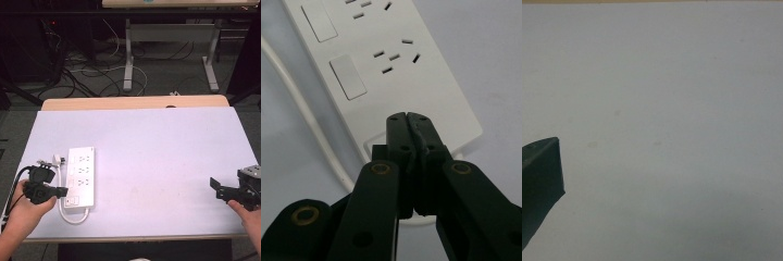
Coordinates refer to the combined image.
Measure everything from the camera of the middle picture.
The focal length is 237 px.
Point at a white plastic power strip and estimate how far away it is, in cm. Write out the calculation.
Pixel: (388, 65)
Endpoints: (330, 97), (435, 44)
Size in the image = sqrt((435 - 330)^2 + (97 - 44)^2) = 118 px
Real size: about 8.4 cm
Distance = focal length * real size / size in the image = 237 * 8.4 / 118 = 16.9 cm
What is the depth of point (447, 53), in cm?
20.1
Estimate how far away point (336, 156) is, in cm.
16.2
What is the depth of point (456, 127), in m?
0.164
